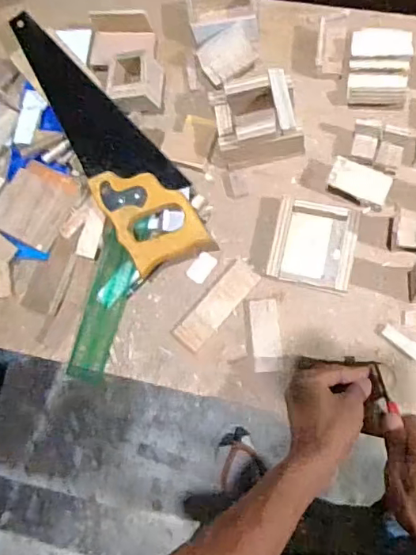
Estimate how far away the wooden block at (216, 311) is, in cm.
62.4
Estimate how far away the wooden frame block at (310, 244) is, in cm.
62.0
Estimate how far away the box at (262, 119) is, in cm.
63.7
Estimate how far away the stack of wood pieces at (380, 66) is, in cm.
66.2
